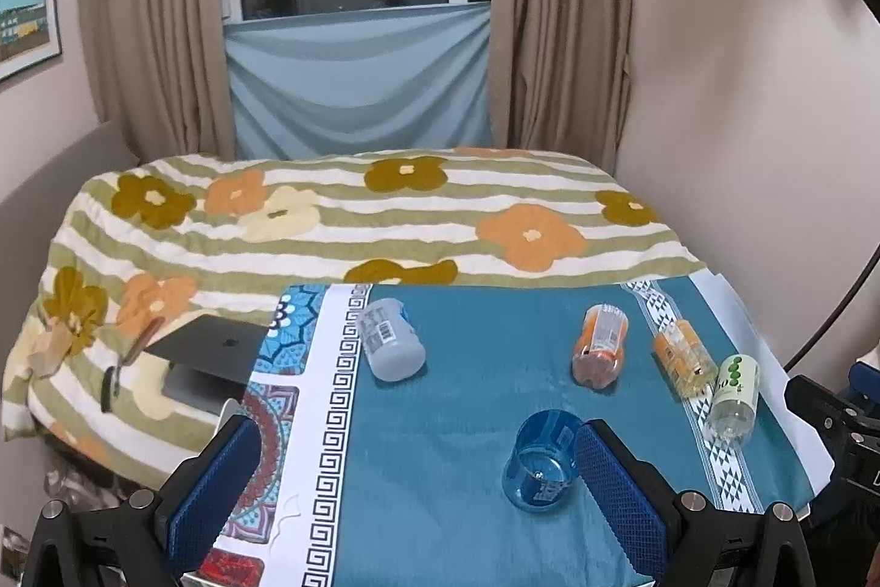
Can you estimate how long the white bottle at 393,347 is? 8.9cm.
How wide must the gripper open to fit around the white bottle at 393,347? 5.6cm.
The flowered blanket at 180,237 and the laptop at 210,353: distance? 57.1cm.
